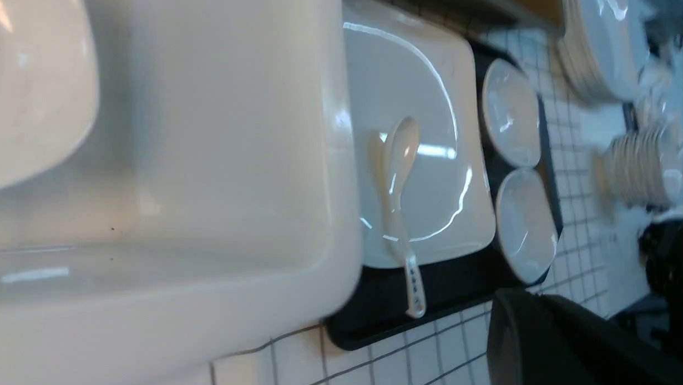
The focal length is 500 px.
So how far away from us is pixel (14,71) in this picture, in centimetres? 23.2
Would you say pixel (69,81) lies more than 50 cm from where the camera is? nope
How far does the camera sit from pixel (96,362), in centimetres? 14.9
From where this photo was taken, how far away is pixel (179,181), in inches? 11.3
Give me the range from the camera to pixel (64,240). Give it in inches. 10.2
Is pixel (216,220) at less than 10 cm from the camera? nope
